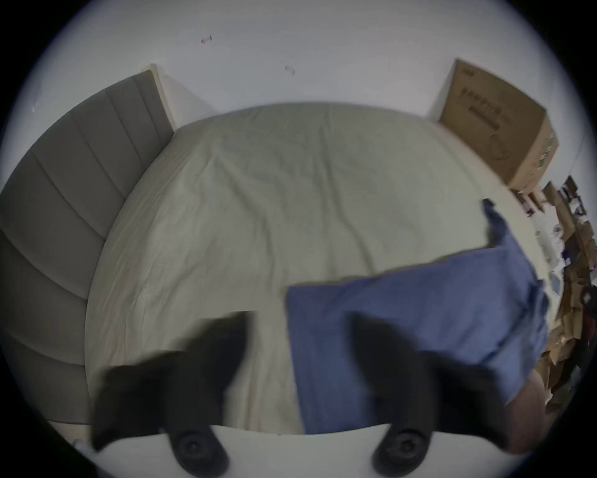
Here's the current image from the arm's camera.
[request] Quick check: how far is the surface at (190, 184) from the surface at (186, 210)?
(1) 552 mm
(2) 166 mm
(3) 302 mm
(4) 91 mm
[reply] (4)
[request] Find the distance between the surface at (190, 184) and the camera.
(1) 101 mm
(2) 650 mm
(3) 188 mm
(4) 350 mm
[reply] (4)
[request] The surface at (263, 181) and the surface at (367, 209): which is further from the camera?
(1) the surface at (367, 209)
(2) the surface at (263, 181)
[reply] (2)
